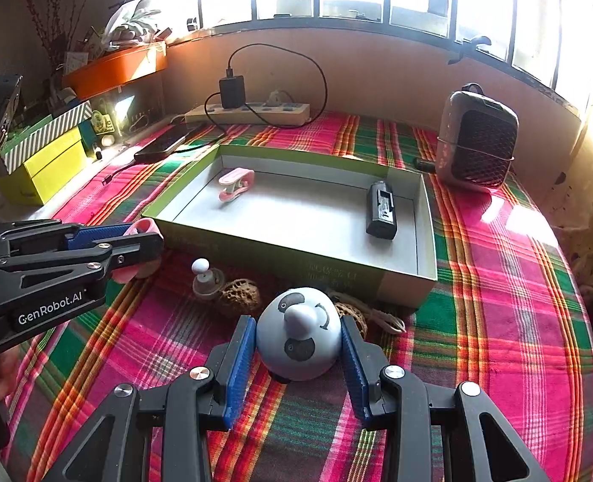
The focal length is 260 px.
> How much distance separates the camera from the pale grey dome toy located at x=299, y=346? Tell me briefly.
About 10.1cm.
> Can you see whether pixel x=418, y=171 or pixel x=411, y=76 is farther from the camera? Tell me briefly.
Pixel x=411, y=76, it's more distant.
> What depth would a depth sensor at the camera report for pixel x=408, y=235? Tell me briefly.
It's 23.2cm away.
